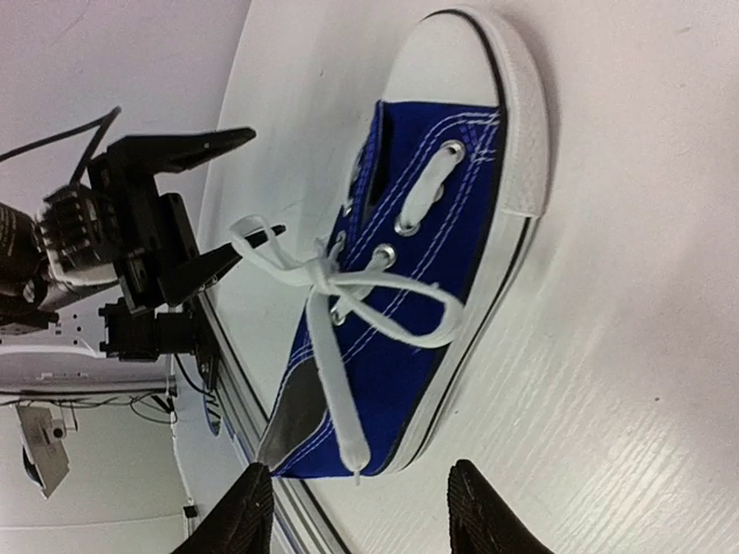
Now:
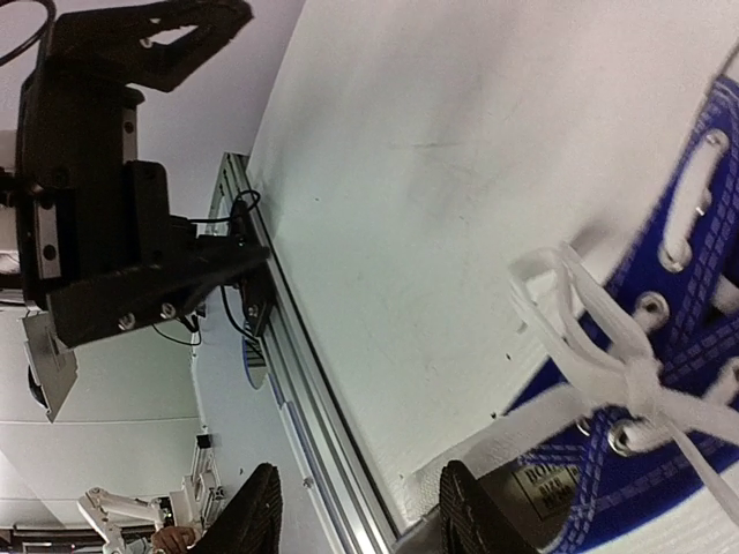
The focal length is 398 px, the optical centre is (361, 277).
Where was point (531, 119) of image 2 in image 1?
[336, 168]
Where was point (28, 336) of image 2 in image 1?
[22, 421]
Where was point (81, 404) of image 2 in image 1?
[77, 507]
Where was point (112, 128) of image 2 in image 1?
moved
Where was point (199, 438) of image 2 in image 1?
[186, 509]
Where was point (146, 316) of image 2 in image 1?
moved
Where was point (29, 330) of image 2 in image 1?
[23, 417]
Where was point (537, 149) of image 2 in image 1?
[340, 186]
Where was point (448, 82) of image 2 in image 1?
[296, 158]
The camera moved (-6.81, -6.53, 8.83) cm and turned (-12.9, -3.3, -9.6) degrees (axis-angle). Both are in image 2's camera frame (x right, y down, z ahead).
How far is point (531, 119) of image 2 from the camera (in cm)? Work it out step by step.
In image 1: (336, 168)
Lens distortion: too large to triangulate
Depth by eye ≈ 17.4 cm
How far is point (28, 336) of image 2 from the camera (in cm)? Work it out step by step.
In image 1: (22, 421)
Lens distortion: too large to triangulate
Depth by eye ≈ 50.4 cm
